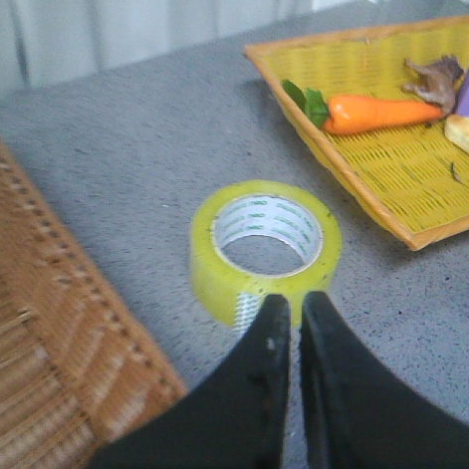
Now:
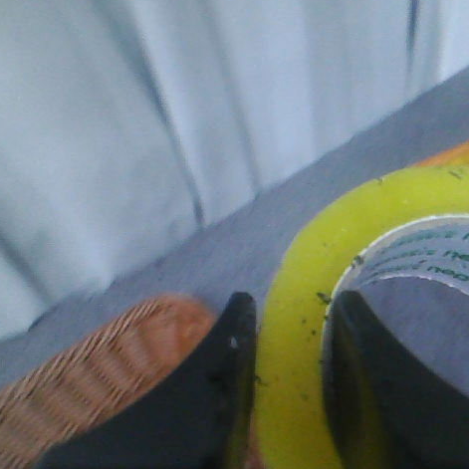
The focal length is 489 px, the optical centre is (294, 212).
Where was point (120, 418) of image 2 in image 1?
on the gripper
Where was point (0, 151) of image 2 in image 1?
out of view
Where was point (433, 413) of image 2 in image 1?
on the gripper
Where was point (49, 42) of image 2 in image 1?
out of view
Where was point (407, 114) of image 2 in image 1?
[271, 30]
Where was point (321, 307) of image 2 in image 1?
moved
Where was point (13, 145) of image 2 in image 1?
out of view
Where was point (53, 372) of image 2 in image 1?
out of view
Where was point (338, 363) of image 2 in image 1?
on the gripper
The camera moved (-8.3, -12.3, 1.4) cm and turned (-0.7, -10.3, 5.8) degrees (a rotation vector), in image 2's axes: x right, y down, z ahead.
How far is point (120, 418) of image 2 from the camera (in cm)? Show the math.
In image 1: it moves with the camera, so can't triangulate
Depth ≈ 6.2 cm
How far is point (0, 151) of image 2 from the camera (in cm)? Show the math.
In image 1: out of view, so can't triangulate
Depth ≈ 34.5 cm
